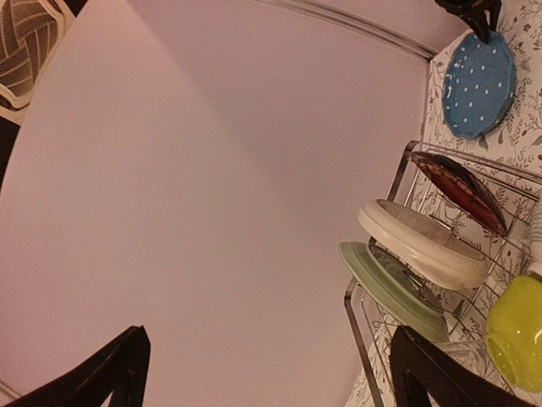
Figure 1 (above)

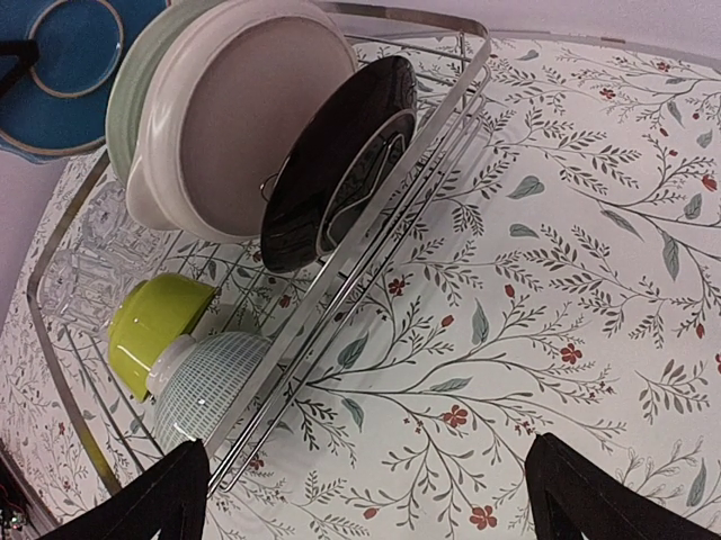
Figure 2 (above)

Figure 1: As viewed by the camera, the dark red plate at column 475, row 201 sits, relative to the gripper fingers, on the right.
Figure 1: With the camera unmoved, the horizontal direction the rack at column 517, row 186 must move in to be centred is left.
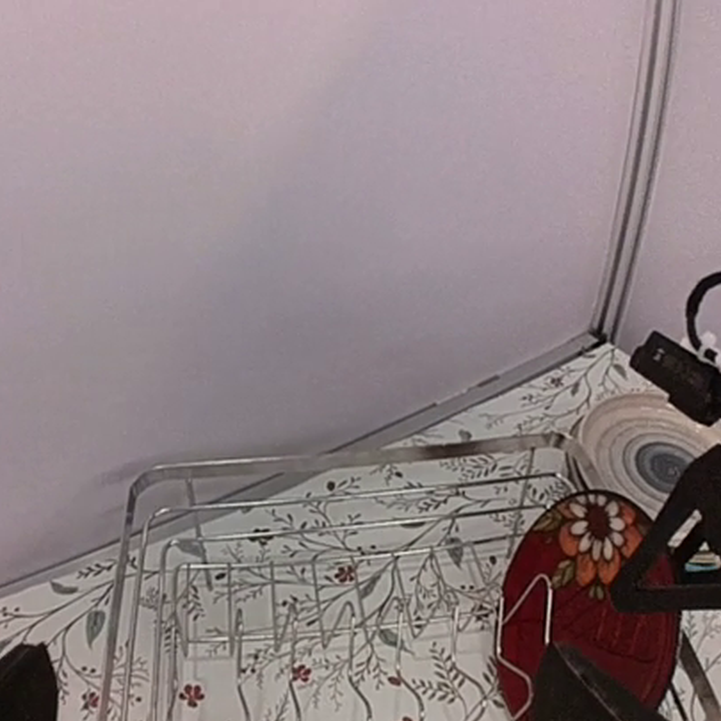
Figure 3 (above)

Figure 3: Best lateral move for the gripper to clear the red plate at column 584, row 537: left.
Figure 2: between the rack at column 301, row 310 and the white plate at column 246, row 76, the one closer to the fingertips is the rack.
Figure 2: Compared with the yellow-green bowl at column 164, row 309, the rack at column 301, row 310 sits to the right in the photo.
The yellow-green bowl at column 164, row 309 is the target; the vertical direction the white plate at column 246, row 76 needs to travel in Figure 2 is down.
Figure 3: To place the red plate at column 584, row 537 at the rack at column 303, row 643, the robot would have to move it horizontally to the left in the image.
